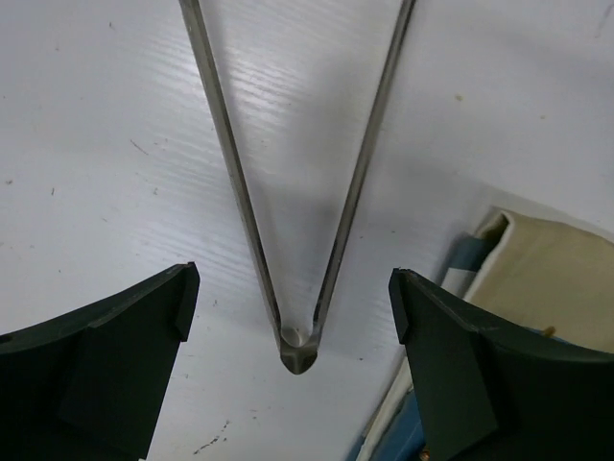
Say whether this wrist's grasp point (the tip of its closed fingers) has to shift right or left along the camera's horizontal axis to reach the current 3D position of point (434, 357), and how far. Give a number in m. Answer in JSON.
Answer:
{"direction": "right", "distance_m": 0.042}

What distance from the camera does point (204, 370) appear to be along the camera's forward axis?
0.237m

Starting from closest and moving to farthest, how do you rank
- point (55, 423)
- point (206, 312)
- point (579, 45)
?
1. point (55, 423)
2. point (579, 45)
3. point (206, 312)

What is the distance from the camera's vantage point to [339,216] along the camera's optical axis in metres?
0.204

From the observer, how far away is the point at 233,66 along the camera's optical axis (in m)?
0.182

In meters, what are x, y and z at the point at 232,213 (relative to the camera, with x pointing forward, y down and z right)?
(0.205, -0.011, -0.040)

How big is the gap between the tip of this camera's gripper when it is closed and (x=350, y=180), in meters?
0.072

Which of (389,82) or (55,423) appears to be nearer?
(55,423)

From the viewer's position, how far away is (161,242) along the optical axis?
21.1cm

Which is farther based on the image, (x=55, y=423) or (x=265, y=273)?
(x=265, y=273)

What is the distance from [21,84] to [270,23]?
128mm

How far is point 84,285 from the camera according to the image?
221mm

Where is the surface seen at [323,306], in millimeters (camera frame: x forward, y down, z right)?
(220, 42, 10)

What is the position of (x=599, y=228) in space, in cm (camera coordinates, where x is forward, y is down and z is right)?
(20.2, -0.3, 15.8)

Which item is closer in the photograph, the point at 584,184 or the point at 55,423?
the point at 55,423

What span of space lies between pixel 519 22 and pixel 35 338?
0.716 ft

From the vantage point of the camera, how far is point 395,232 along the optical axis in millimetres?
206

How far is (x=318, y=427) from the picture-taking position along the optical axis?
249mm

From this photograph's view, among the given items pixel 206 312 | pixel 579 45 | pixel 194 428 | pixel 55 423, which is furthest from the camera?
pixel 194 428

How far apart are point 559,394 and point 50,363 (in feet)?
0.286

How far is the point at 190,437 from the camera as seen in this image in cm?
25.4

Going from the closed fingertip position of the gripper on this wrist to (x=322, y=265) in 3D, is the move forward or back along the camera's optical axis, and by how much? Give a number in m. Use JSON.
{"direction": "forward", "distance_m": 0.064}

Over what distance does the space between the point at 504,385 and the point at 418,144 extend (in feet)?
0.476

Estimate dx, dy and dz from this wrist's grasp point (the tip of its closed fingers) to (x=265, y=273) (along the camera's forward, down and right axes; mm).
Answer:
(64, 5, -18)

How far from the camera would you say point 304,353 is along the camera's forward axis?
8.75 inches

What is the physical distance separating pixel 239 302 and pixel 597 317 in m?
0.204

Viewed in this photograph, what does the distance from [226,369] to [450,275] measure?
146mm
